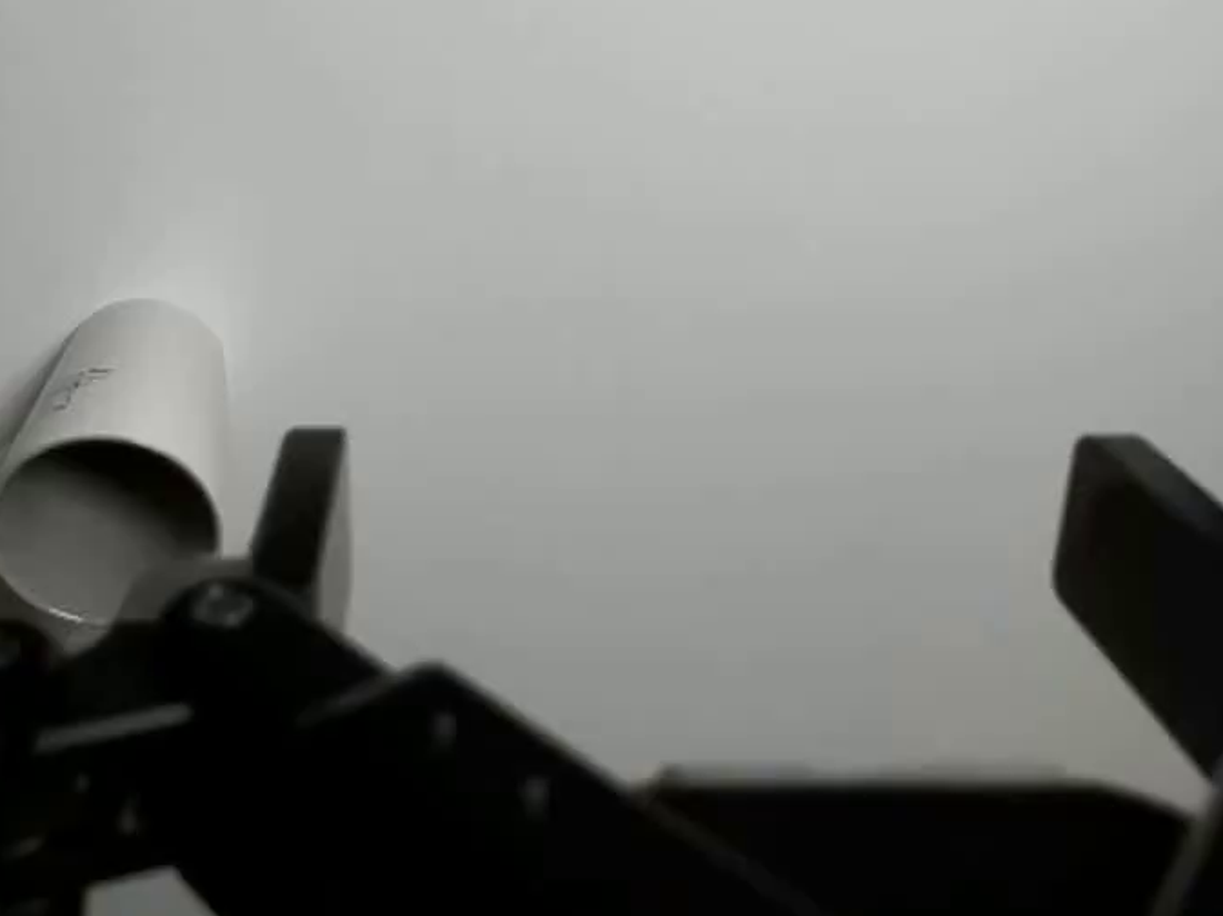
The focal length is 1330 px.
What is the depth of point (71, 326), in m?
0.581
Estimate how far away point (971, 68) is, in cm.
57.5
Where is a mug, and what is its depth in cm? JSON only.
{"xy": [88, 506], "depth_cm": 55.4}
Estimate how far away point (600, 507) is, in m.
0.660
